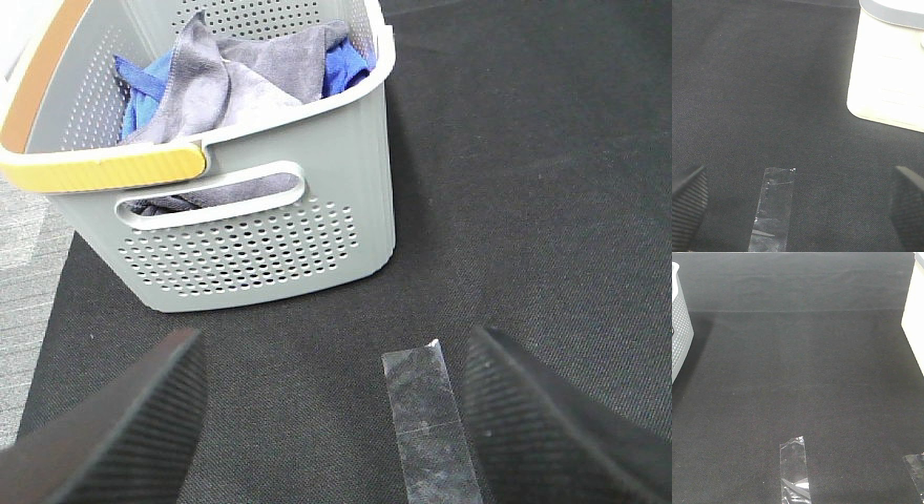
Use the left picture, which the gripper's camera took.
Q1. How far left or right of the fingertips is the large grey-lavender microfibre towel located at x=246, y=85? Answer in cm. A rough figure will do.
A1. Left by 8 centimeters

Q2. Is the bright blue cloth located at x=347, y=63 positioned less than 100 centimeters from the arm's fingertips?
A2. Yes

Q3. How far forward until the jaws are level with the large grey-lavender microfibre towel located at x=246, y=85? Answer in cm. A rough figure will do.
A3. 41 centimeters

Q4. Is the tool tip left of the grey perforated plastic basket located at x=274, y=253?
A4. No

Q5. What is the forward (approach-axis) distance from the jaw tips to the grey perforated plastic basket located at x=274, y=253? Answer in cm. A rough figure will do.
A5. 26 centimeters

